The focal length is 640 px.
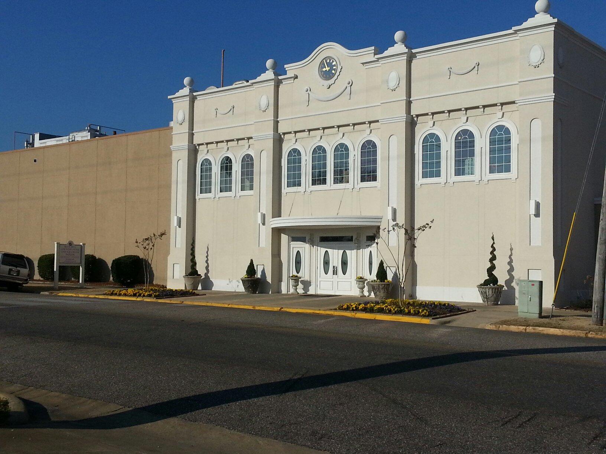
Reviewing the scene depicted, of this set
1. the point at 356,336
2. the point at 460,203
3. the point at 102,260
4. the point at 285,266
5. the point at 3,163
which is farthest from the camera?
the point at 3,163

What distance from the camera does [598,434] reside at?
6.25m

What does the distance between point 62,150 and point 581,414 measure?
3267 centimetres

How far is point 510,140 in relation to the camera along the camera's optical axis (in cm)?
2034

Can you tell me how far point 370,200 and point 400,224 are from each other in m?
1.89

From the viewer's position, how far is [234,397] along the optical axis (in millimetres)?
7930

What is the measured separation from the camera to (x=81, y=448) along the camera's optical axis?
19.6 feet

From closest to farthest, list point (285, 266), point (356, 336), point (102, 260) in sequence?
point (356, 336) < point (285, 266) < point (102, 260)

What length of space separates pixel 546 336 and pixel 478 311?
4.64 m

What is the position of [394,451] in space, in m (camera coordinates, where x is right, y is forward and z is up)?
(0.84, 5.93, -2.07)

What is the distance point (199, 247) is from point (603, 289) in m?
17.6

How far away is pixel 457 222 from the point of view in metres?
21.2

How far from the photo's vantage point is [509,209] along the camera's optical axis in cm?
2020

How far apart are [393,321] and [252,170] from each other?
41.0 feet

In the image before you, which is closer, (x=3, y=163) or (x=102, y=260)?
(x=102, y=260)

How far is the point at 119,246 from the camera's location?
3133 centimetres

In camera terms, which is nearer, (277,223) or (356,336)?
(356,336)

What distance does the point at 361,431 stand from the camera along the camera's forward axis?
650 cm

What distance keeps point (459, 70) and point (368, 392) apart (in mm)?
15852

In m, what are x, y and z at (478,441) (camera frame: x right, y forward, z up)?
(1.67, 6.11, -2.04)

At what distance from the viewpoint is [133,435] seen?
6.67 meters

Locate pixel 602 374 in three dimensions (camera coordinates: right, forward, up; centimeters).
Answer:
(416, 892, -205)

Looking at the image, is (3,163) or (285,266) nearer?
(285,266)
